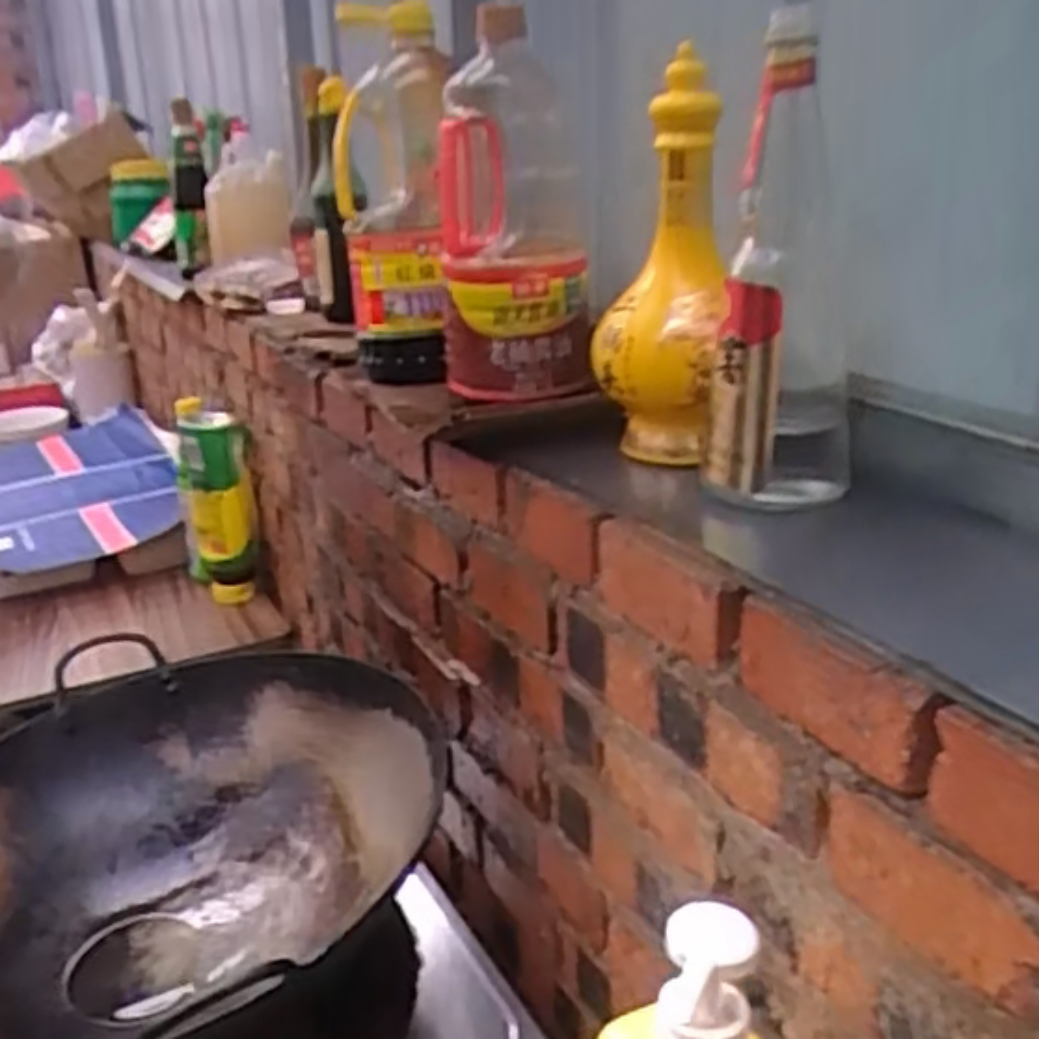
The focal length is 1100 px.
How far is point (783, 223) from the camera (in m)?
0.592
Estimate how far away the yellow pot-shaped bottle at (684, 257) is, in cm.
69.6
